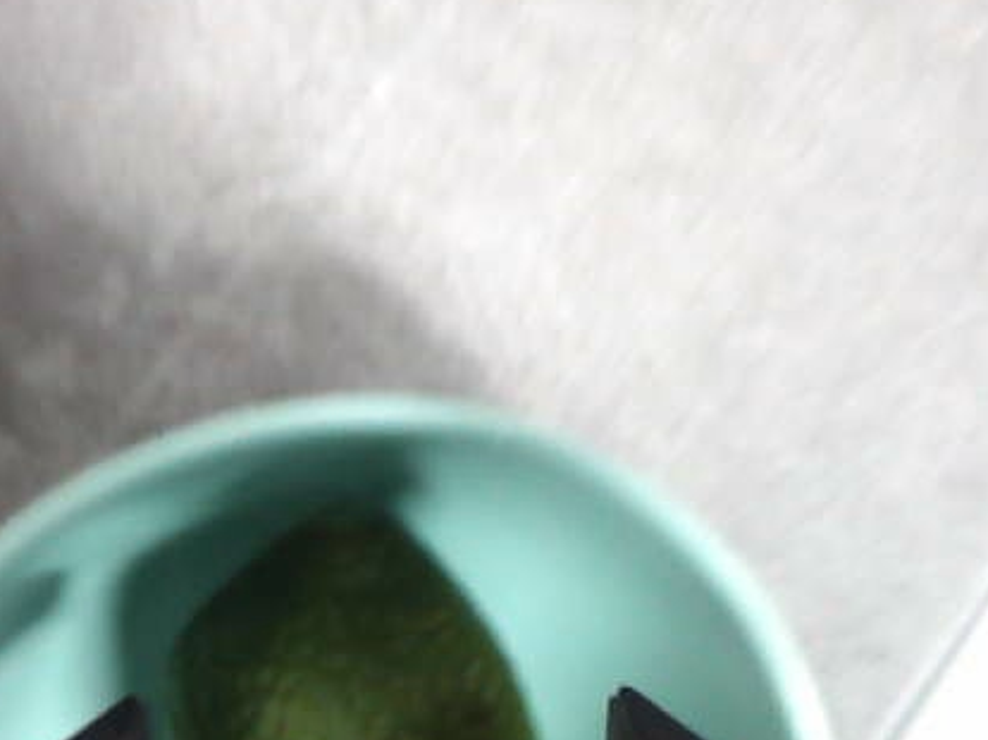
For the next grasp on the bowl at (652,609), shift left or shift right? Right.
